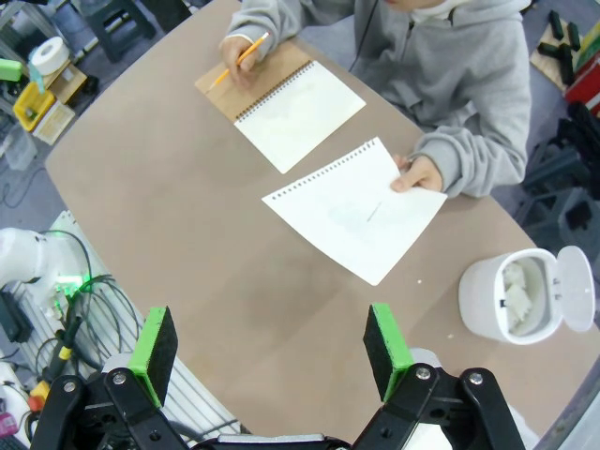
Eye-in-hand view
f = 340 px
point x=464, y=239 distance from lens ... 54.6 cm
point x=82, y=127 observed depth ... 63.5 cm
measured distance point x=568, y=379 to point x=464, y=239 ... 38.4 cm
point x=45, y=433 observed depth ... 6.2 cm
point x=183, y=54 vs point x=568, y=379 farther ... point x=183, y=54
